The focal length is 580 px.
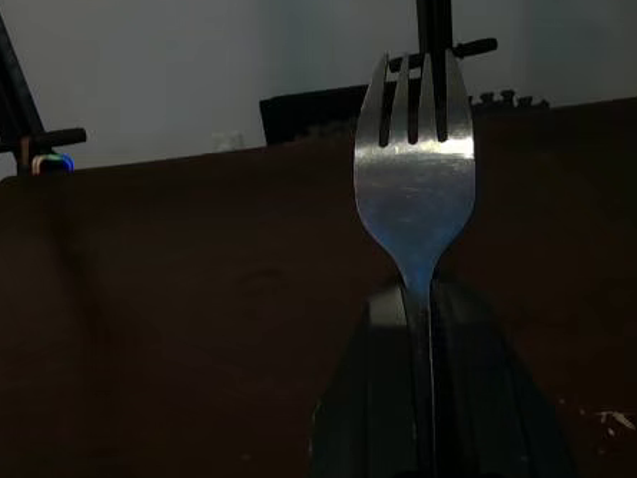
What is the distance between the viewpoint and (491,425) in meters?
0.072

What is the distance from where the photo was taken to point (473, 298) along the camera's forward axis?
0.320ft

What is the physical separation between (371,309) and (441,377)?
0.63 inches

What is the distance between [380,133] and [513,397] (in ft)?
0.215

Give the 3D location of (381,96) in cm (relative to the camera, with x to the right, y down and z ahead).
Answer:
(1.4, -3.3, 13.1)

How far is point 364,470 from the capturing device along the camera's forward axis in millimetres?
69

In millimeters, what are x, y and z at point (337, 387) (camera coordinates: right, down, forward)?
(3, 21, 82)

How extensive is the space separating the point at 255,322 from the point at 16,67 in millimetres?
917

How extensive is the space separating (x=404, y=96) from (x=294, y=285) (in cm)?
24.4

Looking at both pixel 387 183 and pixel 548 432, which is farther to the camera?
pixel 387 183

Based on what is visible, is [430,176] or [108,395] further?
[108,395]

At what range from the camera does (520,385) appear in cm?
7.9

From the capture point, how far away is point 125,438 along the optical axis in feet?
0.918

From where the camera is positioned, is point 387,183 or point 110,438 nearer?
point 387,183

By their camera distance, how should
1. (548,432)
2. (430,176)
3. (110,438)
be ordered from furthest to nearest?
(110,438) > (430,176) > (548,432)

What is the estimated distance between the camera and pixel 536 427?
73 mm

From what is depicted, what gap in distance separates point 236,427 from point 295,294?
3.95 inches

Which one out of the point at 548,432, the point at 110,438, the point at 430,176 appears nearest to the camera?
the point at 548,432

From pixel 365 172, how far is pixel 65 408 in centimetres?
25.2

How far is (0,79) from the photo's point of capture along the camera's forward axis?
39.48 inches

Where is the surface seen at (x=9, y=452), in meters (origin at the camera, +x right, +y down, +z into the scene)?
(-0.144, 0.100, 0.284)

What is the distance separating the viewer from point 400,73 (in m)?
0.137

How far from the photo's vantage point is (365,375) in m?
0.081
